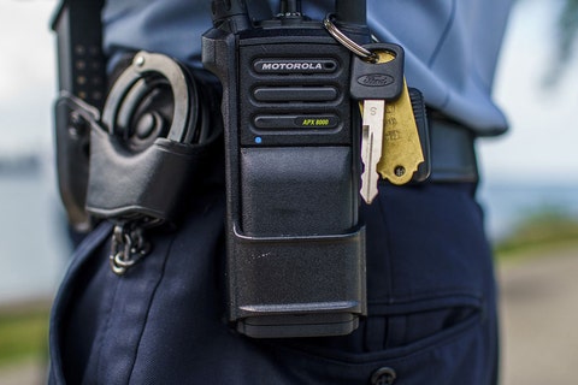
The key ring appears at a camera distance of 51.8 centimetres.
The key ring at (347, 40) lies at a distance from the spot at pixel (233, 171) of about 8.8 centimetres.
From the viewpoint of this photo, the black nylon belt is 65.7 centimetres away.
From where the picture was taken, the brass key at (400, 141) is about 52.9 centimetres away.
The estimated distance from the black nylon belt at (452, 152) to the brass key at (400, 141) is 13.7 centimetres.
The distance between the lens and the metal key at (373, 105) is 52.3 centimetres.
